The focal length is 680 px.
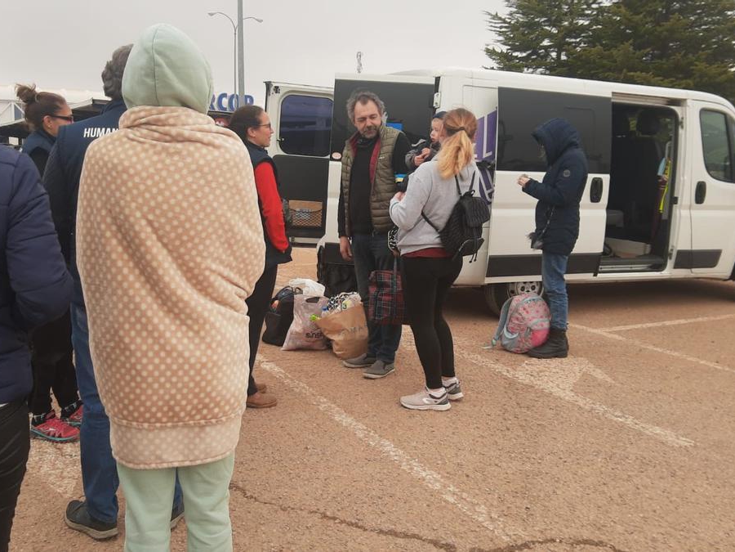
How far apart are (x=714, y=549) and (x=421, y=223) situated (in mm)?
2156

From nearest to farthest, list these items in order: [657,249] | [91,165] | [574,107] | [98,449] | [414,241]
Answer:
[91,165] < [98,449] < [414,241] < [574,107] < [657,249]

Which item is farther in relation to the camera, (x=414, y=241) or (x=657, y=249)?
(x=657, y=249)

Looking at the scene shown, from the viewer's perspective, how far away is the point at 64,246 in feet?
8.77

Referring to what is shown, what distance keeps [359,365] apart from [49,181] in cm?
301

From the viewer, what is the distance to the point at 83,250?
68.5 inches

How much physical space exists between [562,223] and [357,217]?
1.64 m

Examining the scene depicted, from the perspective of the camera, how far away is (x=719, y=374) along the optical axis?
17.5 feet

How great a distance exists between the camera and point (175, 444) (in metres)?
1.75

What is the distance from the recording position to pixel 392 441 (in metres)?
3.82

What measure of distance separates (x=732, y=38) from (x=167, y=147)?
24623 millimetres

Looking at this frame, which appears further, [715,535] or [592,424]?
[592,424]

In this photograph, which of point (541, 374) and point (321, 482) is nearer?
point (321, 482)

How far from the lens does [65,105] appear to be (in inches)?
162

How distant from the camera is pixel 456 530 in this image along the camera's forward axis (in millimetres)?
2926

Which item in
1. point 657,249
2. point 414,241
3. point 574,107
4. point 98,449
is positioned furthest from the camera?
point 657,249

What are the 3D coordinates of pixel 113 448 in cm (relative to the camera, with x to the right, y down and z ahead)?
(-69, 47, 181)

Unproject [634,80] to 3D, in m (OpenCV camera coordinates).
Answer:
(8.19, -5.99, 21.16)

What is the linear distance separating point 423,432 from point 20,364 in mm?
2644

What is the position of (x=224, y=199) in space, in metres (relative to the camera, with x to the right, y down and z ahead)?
(-0.37, -0.20, 1.73)

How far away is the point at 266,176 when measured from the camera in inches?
145

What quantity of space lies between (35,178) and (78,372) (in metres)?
1.14

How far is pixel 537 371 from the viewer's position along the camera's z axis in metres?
5.23
